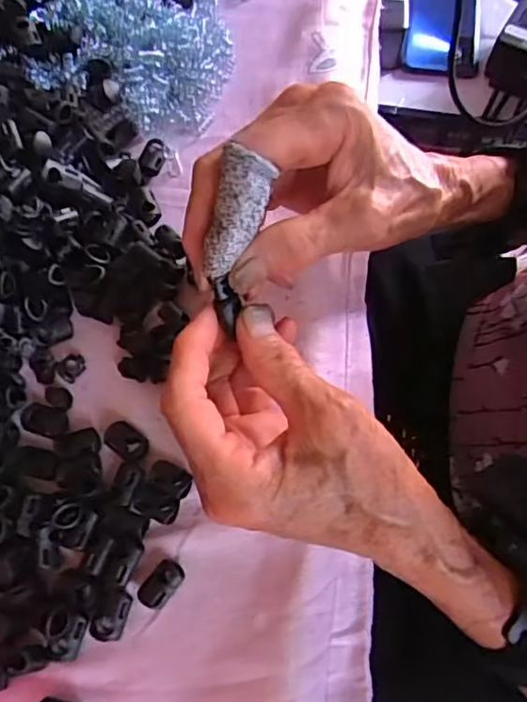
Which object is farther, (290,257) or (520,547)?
(520,547)

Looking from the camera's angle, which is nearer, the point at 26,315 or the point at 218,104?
the point at 26,315

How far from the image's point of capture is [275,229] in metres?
0.235

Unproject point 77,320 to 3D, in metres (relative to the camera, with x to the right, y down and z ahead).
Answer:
(-0.097, -0.016, 0.308)

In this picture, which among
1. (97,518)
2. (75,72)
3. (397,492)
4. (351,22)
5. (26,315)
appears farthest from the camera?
(351,22)

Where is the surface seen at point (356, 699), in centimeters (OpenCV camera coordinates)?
(4.2, 15.5, 26.2)

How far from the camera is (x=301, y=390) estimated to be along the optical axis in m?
0.226

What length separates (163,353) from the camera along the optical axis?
0.973 feet

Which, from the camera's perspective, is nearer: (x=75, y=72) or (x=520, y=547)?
(x=520, y=547)

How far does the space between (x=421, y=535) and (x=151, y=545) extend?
4.79 inches

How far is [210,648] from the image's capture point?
0.256 metres

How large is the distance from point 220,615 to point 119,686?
50 millimetres

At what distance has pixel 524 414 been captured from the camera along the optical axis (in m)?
0.343

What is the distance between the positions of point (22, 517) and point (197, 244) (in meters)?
0.144

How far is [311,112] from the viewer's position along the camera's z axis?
0.222 m

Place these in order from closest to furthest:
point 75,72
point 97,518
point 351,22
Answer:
point 97,518, point 75,72, point 351,22

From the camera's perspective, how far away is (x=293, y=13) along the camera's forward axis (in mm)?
370

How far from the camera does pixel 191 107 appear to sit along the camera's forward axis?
0.348m

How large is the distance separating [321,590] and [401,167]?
0.192 m

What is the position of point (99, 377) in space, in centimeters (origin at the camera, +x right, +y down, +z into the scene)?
(-8.3, 1.3, 29.8)

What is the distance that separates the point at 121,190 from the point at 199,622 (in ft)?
0.740

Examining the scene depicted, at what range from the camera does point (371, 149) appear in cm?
23.5
